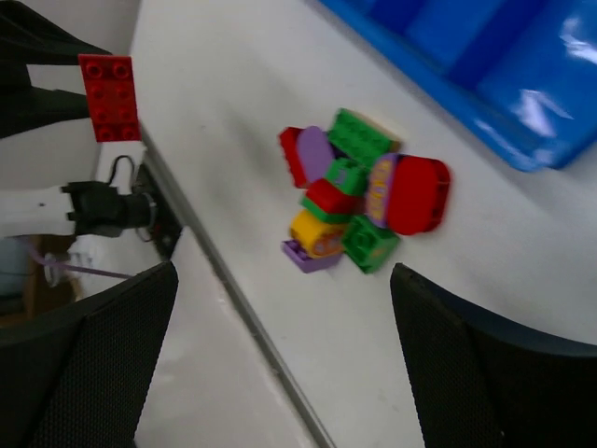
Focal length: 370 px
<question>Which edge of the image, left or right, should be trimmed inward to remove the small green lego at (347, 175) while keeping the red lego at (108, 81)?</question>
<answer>right</answer>
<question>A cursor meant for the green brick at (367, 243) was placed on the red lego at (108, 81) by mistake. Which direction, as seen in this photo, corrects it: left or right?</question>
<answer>right</answer>
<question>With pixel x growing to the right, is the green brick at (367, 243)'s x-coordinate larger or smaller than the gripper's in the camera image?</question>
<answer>larger</answer>
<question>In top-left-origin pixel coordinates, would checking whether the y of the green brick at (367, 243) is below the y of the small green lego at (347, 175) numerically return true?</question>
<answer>no</answer>
